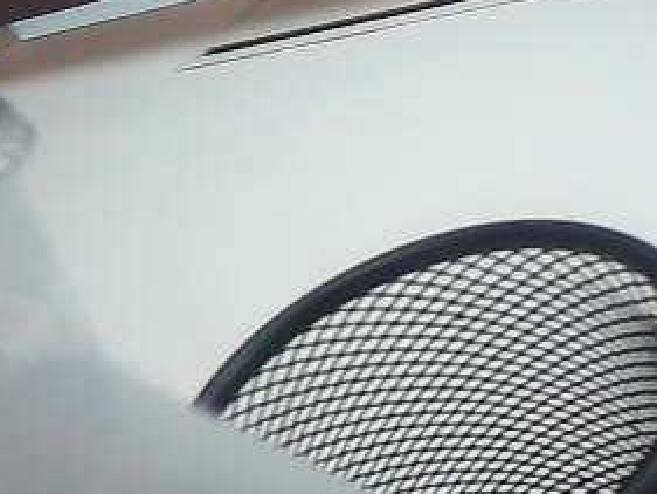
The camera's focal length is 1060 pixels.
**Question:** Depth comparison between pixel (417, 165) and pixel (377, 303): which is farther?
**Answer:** Pixel (417, 165)

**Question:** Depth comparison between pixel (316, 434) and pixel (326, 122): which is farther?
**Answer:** Pixel (326, 122)

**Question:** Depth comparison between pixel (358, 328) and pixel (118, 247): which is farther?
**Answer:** Pixel (118, 247)

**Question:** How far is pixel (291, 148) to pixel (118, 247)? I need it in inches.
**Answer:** 3.8 inches

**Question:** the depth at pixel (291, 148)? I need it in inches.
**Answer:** 21.1 inches

